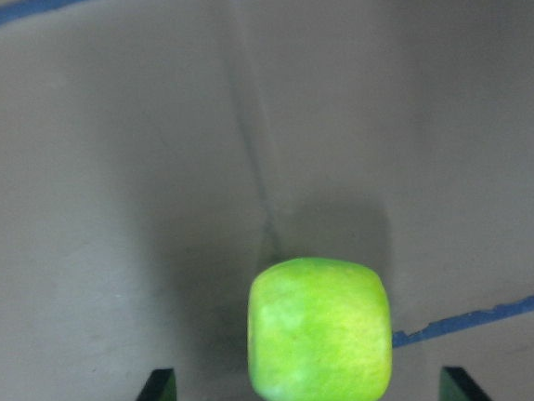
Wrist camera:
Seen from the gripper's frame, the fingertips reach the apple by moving 0.8 cm to the right, 0.3 cm up and 3.9 cm forward.
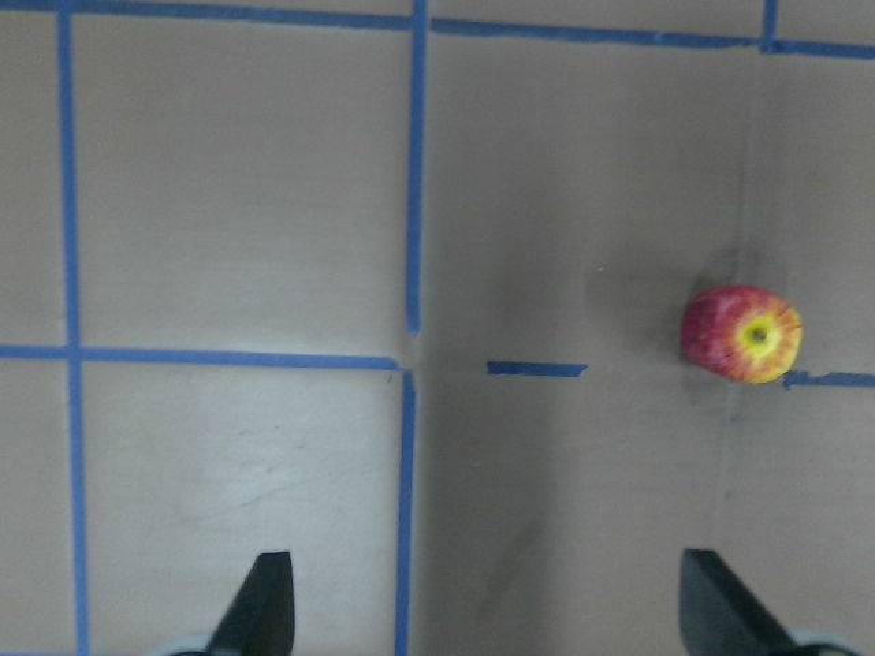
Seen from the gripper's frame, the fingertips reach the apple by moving 17.9 cm to the right, 3.1 cm up and 24.9 cm forward.
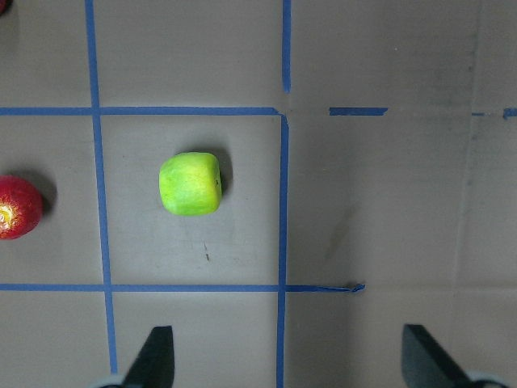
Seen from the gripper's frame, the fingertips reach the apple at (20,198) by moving 29.5 cm to the left, 2.4 cm up and 28.3 cm forward.
